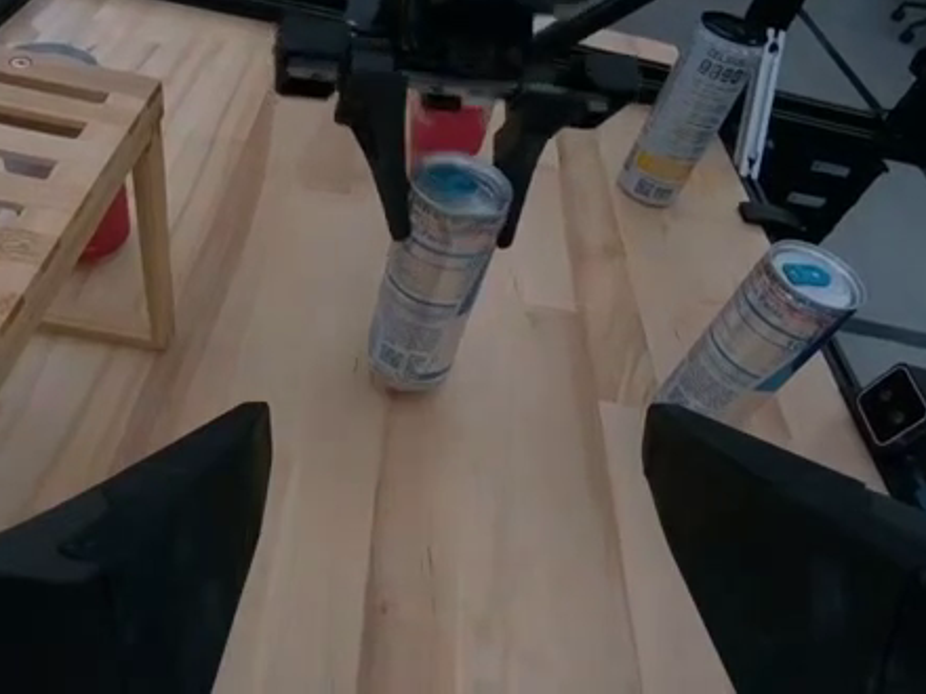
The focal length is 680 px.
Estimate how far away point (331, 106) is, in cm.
63.6
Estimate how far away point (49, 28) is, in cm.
63.3
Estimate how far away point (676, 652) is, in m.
0.345
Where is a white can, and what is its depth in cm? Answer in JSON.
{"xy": [796, 297], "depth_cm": 34.5}
